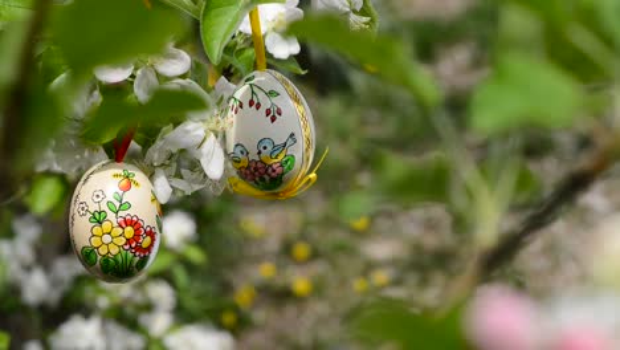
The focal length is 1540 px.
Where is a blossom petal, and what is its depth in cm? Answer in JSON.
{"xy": [212, 158], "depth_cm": 70.4}
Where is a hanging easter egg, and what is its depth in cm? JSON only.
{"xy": [269, 137], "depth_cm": 75.3}
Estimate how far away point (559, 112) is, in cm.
40.4
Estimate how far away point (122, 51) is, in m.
0.40
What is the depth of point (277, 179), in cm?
76.3
